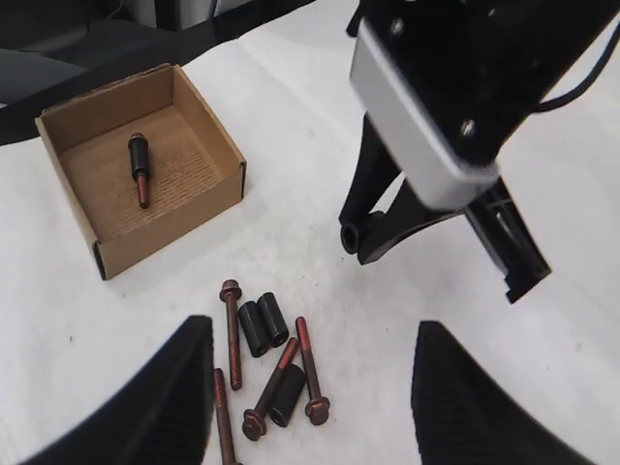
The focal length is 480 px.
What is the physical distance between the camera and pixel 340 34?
563mm

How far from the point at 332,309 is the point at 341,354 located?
0.034m

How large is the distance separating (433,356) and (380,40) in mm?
119

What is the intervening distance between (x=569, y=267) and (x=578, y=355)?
7.2 cm

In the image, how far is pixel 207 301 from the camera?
352 mm

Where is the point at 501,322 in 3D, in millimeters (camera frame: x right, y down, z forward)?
(142, 82, 360)

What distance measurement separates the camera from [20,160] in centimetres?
40.8

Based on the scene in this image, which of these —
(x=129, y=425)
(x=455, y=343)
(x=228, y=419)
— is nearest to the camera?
(x=129, y=425)

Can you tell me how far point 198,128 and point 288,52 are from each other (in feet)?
0.543

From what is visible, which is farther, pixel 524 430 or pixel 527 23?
pixel 527 23

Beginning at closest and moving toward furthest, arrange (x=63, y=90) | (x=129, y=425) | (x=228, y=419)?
1. (x=129, y=425)
2. (x=228, y=419)
3. (x=63, y=90)

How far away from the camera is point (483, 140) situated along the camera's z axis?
168 mm

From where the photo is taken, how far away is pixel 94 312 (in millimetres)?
340

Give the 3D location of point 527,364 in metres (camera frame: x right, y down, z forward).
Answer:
(0.153, 0.108, 0.342)

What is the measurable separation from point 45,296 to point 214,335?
12.4cm

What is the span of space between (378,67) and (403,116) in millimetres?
21

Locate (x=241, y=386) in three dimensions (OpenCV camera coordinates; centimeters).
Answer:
(-4.6, 11.6, 32.1)

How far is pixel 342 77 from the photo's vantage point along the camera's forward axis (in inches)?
20.18

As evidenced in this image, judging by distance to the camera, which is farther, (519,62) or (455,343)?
(519,62)

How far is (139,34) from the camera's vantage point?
753 mm

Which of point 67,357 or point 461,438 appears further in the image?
point 67,357

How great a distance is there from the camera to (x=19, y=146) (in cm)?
41.6

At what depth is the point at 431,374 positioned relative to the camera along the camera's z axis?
0.103 m
